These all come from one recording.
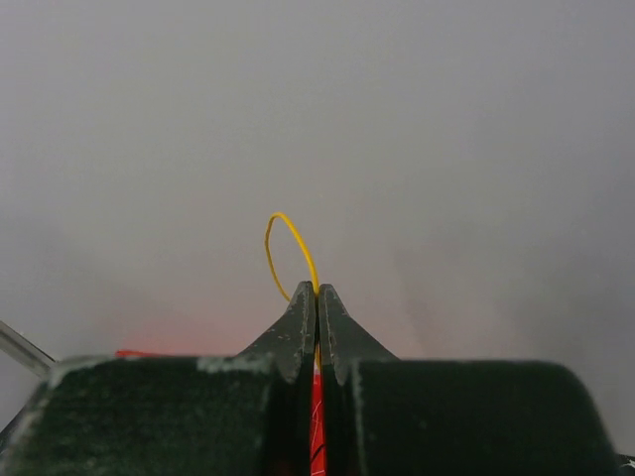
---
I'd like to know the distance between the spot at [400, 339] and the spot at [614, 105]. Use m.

0.214m.

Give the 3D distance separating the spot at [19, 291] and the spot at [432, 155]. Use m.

0.587m.

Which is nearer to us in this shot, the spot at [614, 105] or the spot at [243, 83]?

The spot at [614, 105].

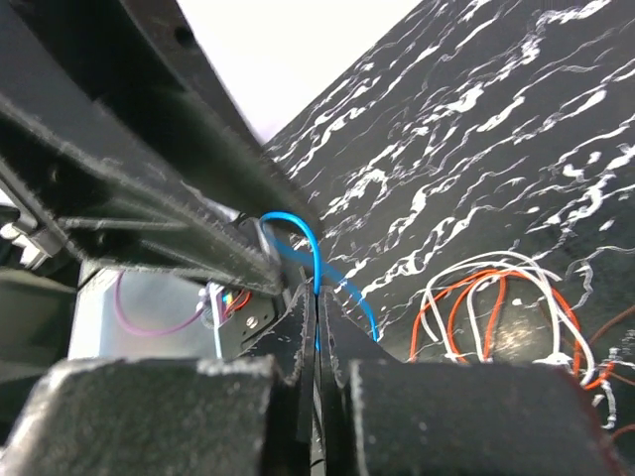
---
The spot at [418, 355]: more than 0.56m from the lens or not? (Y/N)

N.

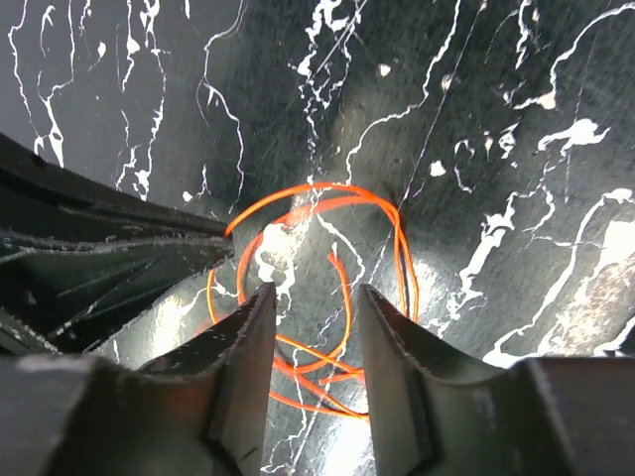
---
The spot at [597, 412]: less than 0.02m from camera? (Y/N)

N.

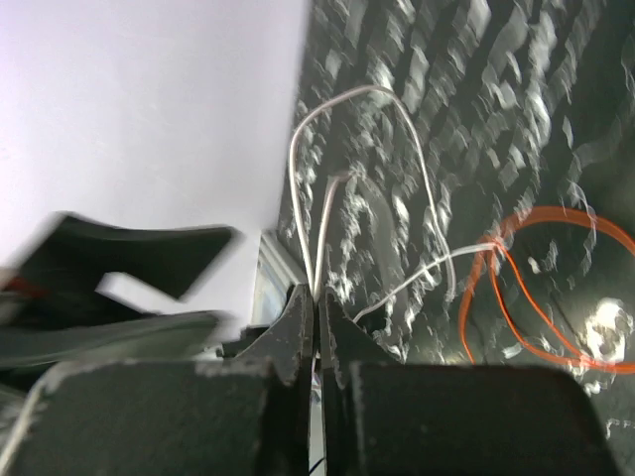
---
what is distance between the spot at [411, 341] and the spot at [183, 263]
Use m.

0.261m.

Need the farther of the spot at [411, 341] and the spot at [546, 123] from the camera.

The spot at [411, 341].

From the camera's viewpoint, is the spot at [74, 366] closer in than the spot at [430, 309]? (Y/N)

Y.

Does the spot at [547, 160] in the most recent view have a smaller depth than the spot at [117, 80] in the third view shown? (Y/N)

N.

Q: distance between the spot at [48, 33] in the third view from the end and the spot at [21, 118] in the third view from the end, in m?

0.034m.

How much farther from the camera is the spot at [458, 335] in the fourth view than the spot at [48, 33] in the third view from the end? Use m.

0.246m.

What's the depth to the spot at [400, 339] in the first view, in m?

0.314m.

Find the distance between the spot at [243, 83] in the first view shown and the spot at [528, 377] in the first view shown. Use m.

0.204m.

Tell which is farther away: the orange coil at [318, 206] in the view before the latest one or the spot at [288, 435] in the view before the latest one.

The spot at [288, 435] in the view before the latest one.

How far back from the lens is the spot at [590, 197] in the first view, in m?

0.186m.

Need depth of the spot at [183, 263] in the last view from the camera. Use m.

0.267m.

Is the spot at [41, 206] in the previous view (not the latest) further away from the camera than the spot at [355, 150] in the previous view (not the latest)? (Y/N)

N.

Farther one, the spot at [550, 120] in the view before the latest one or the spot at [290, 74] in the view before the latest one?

The spot at [290, 74] in the view before the latest one.

